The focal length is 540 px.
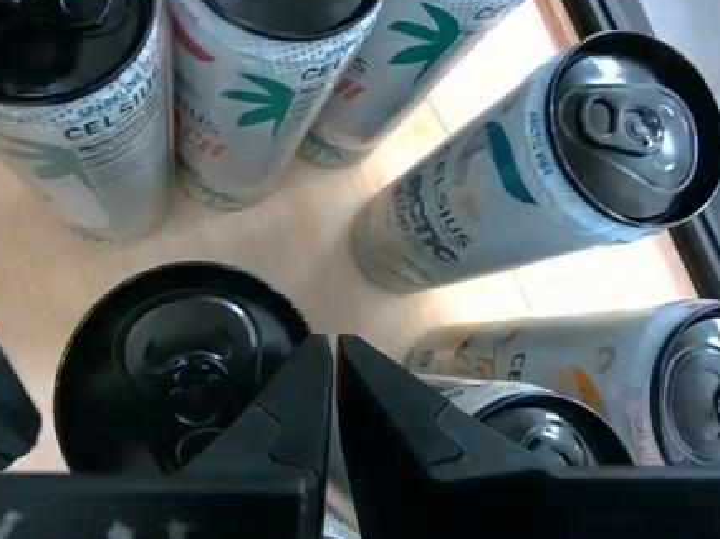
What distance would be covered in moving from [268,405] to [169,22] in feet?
0.346

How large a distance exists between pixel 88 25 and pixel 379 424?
0.100 m

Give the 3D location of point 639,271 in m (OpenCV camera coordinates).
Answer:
(0.190, 0.002, 0.395)

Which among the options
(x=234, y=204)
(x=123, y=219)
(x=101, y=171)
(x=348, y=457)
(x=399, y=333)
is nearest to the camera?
(x=348, y=457)

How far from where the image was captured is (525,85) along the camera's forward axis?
6.00 inches

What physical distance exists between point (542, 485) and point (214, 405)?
7.9 cm

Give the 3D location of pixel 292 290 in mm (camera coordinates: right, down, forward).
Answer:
(-35, 11, 272)

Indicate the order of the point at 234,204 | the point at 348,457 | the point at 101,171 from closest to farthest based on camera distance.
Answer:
the point at 348,457, the point at 101,171, the point at 234,204

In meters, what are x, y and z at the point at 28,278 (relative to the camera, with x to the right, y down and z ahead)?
(-0.179, 0.005, 0.270)

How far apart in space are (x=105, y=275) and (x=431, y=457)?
253 millimetres

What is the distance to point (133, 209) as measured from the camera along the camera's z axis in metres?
0.195

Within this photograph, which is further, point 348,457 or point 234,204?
point 234,204

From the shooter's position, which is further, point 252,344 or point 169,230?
point 169,230

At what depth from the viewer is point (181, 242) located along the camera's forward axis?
0.841ft

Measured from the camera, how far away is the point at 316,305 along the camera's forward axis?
275 millimetres

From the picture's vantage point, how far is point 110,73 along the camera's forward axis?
0.108 m

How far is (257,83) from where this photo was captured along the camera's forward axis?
137 mm

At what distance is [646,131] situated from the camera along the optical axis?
15.0 centimetres

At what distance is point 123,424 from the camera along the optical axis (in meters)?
0.099

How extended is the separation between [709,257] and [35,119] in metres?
0.424

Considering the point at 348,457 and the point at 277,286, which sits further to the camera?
the point at 277,286

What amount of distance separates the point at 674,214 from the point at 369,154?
16.1 centimetres

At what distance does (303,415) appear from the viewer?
0.230 ft
